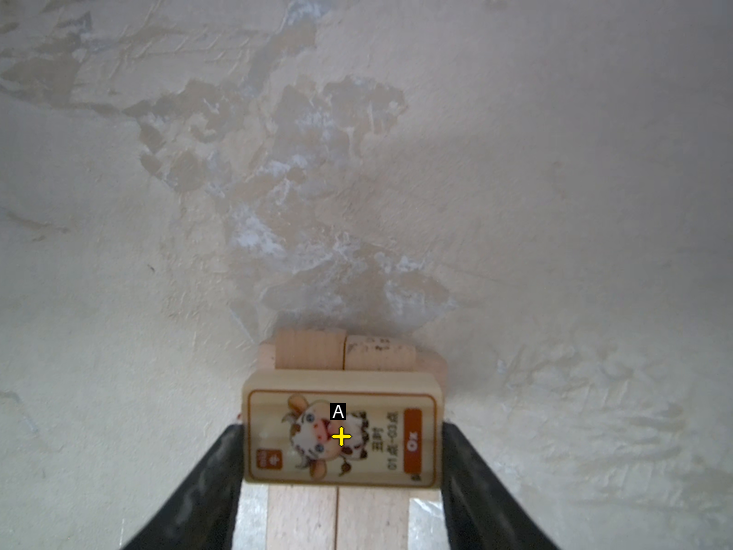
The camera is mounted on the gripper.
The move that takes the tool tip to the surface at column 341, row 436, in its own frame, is 0.1 centimeters right, 0.6 centimeters up and 0.1 centimeters back.
